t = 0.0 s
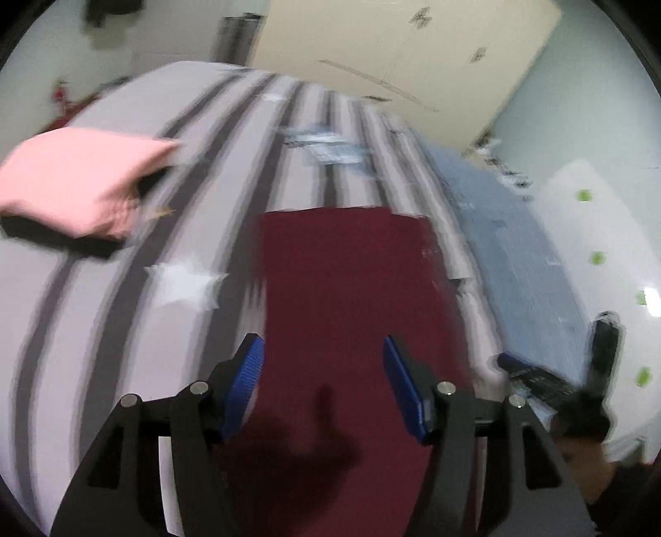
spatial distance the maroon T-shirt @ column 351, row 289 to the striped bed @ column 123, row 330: 23.3 centimeters
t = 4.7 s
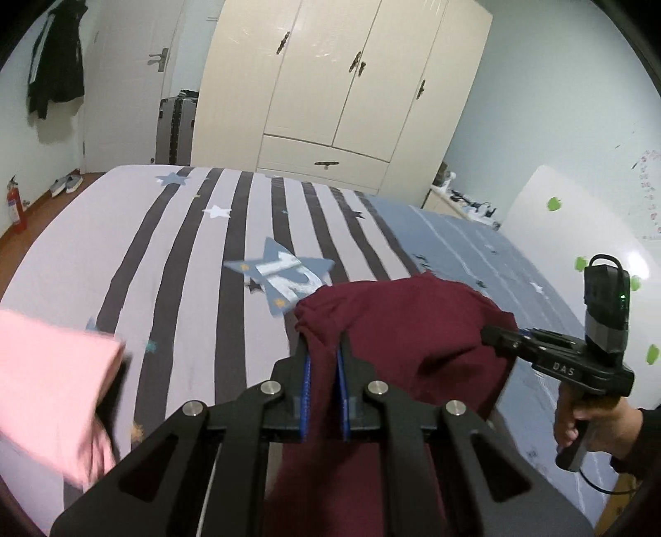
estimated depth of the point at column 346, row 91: 114.1 centimeters
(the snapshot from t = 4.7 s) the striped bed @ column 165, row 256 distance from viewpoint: 34.6 centimeters
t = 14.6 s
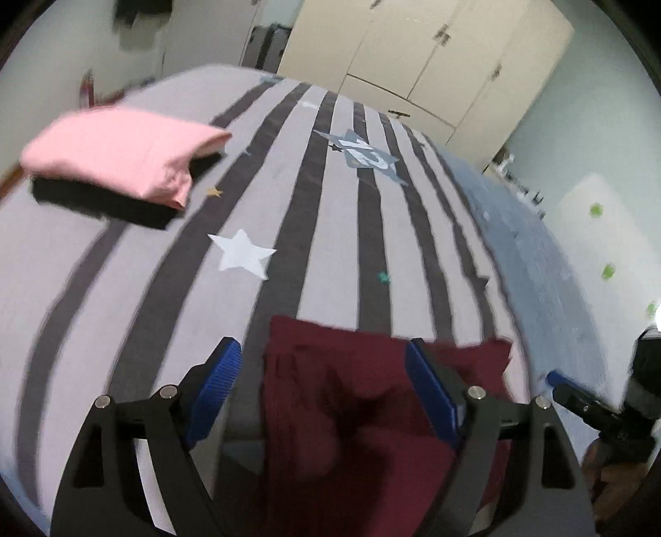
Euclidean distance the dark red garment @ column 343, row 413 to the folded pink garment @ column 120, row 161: 33.1 centimeters
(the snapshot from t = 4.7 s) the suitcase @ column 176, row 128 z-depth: 113.8 centimeters
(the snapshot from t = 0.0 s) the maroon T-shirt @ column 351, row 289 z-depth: 27.4 centimeters
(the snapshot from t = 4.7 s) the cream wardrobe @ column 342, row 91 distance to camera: 113.5 centimeters
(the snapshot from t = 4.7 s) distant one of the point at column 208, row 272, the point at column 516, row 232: the point at column 516, row 232
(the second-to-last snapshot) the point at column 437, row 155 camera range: 149.6 centimeters
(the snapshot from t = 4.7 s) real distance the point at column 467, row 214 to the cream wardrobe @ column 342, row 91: 97.5 centimeters
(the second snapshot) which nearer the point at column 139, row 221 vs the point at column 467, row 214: the point at column 139, row 221
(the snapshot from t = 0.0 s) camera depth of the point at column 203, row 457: 4.5 centimeters
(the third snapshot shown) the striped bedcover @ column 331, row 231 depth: 32.3 centimeters
